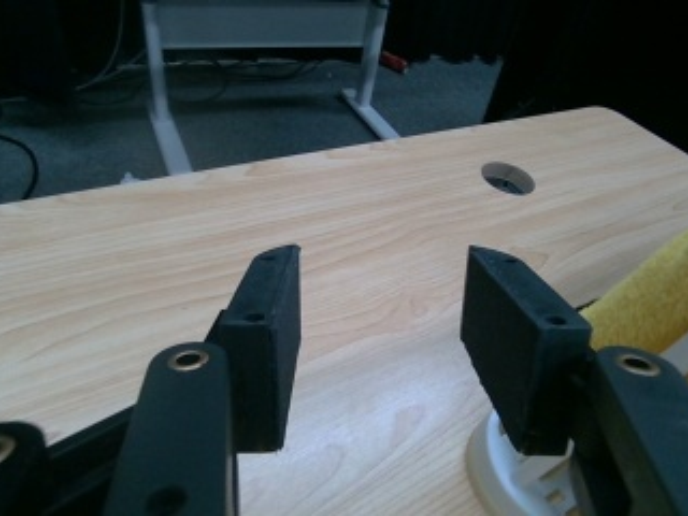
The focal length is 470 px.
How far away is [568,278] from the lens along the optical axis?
339 mm

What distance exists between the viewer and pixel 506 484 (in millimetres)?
199

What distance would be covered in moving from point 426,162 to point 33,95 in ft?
4.451

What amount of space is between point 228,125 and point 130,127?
1.034 ft

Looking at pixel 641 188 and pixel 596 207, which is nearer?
pixel 596 207

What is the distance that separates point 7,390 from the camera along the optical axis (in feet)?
0.720

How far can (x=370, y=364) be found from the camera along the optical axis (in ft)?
0.858

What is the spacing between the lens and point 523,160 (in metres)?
0.452

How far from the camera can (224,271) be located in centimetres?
29.3

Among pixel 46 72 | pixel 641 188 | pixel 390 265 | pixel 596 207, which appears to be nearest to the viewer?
pixel 390 265

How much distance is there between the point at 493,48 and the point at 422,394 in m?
2.558

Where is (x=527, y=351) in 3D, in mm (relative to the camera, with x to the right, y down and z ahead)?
(29, 15, 75)

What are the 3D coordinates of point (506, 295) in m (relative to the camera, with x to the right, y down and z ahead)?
(0.029, 0.007, 0.083)

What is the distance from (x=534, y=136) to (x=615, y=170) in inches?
3.38

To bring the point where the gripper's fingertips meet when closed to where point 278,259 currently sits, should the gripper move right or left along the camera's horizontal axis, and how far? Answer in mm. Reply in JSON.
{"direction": "left", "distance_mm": 22}

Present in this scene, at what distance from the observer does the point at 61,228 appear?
0.298 m

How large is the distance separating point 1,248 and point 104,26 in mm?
1612

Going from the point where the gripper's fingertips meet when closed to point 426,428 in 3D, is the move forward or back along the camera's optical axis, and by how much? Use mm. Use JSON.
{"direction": "forward", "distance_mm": 125}

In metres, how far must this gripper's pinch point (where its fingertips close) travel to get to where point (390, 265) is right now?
0.207

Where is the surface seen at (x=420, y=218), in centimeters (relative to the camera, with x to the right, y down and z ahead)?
(5.9, -3.1, 36.2)

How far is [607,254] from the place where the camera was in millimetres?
366

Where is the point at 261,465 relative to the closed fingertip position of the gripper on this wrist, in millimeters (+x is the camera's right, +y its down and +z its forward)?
(-46, 88, 100)

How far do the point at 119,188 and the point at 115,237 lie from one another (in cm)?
5.4

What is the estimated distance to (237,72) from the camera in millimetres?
1893

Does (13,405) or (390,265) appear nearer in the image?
(13,405)

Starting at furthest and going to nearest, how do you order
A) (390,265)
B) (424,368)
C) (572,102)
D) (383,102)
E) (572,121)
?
(383,102)
(572,102)
(572,121)
(390,265)
(424,368)

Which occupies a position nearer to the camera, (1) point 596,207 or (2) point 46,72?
(1) point 596,207
